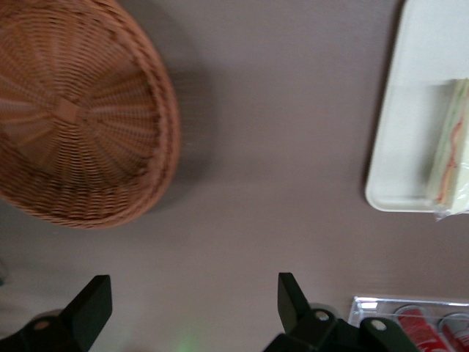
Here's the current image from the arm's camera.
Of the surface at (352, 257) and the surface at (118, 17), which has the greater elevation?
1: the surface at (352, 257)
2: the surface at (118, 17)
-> 2
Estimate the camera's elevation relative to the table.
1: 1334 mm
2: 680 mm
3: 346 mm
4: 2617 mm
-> 3
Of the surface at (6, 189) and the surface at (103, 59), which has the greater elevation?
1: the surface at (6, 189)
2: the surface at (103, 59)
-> 1
